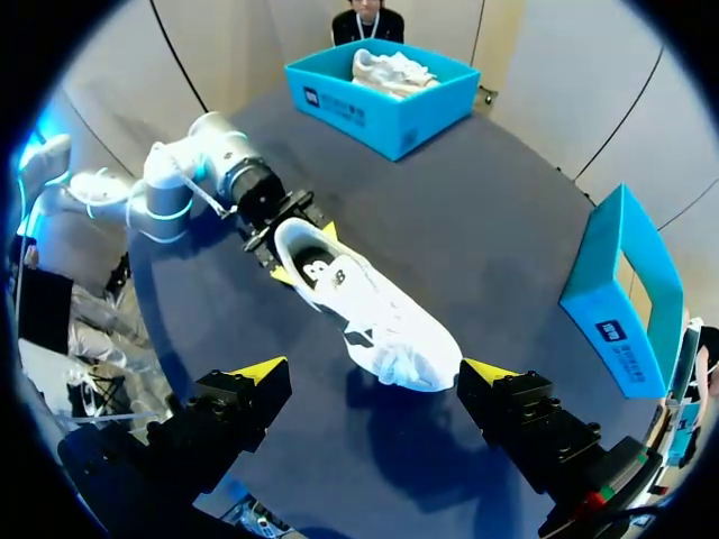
Q: Quick one: depth of the sneaker at (x=360, y=304)? Reply in plain English.
A: Somewhere near 25.3 centimeters.
Q: how far away is the spot at (x=538, y=240) from the camera in this shot
Reply in plain English.
A: I'd estimate 36.8 centimeters.
Q: Where along the depth axis is the spot at (x=208, y=350), counting from the camera? Reply in plain English.
A: I'd say 32.6 centimeters.
Q: Report the depth difference of the spot at (x=407, y=164) with respect to the spot at (x=355, y=268). Reply in plain English.
A: Approximately 17.0 centimeters.
Q: How far does the spot at (x=498, y=390) lie from the point of view of this shot? Reply in plain English.
A: I'd say 7.5 centimeters.
Q: How far is the spot at (x=431, y=202) from me, looking through this camera? Reply in plain English.
A: Around 39.5 centimeters.
Q: what's the real distance the spot at (x=208, y=350) to the sneaker at (x=360, y=304)
Reply in plain English.
A: It's about 30.3 centimeters.
Q: Where along the depth axis is the spot at (x=422, y=102), counting from the camera? Reply in plain English.
A: It's about 32.6 centimeters away.
